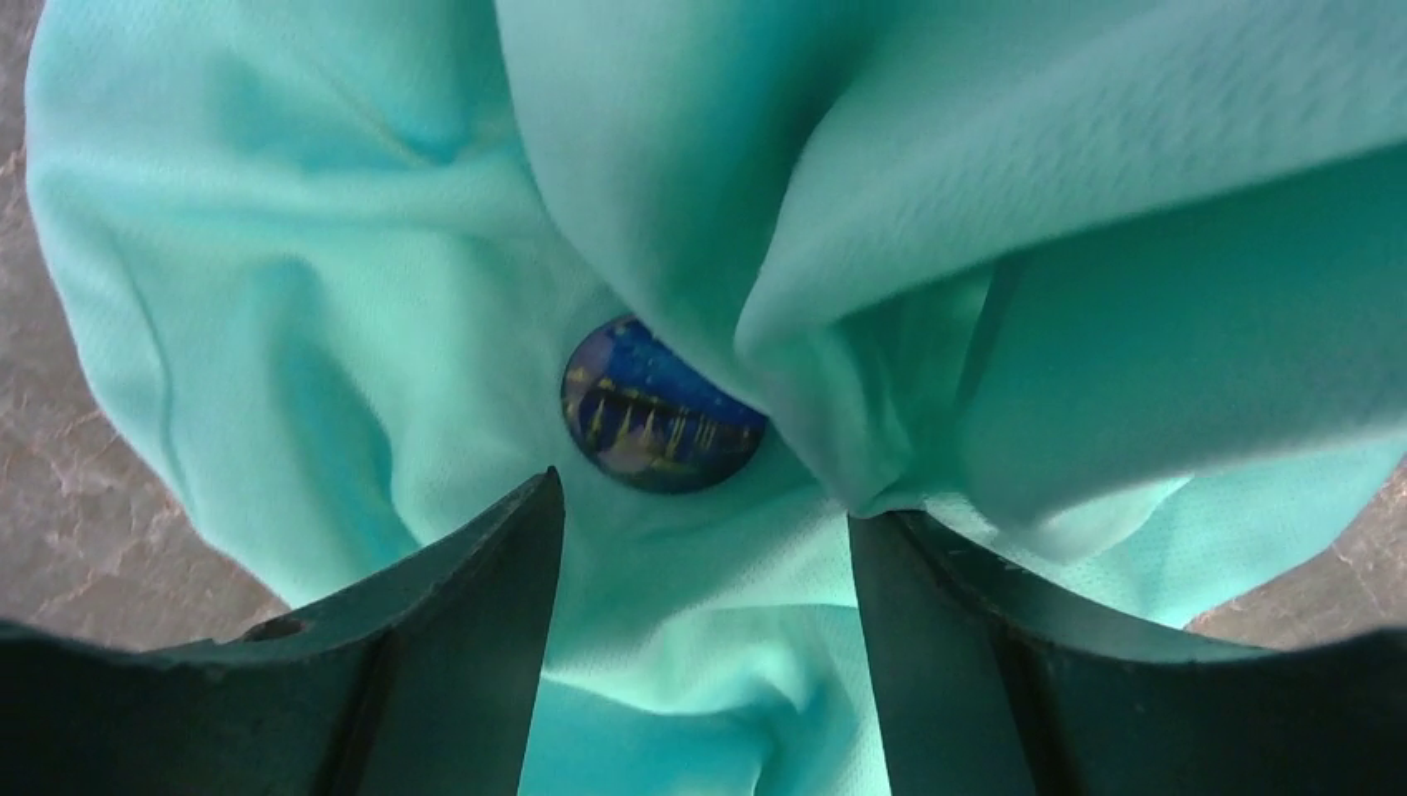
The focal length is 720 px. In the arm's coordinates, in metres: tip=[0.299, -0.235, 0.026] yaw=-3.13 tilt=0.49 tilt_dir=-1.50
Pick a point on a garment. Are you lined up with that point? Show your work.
Garment: at (1004, 228)
Spot straight below the gripper: (707, 469)
Error right in the picture ≈ 0.031 m
Error up in the picture ≈ 0.063 m
Picture right, in the arm's axes = (cos(yaw), sin(yaw)) = (cos(-3.13), sin(-3.13)) = (-1.000, -0.012)
Picture up, in the arm's axes = (-sin(yaw), cos(yaw)) = (0.012, -1.000)
Move = error right × picture right + error up × picture up = 0.031 × (-1.000, -0.012) + 0.063 × (0.012, -1.000) = (-0.030, -0.063) m
Target = tip + move = (0.299, -0.235) + (-0.030, -0.063) = (0.269, -0.298) m
Length of the move = √((-0.030)² + (-0.063)²) = 0.070 m
Lined up (within 0.02 m)? 0.070 ≥ 0.02, so no
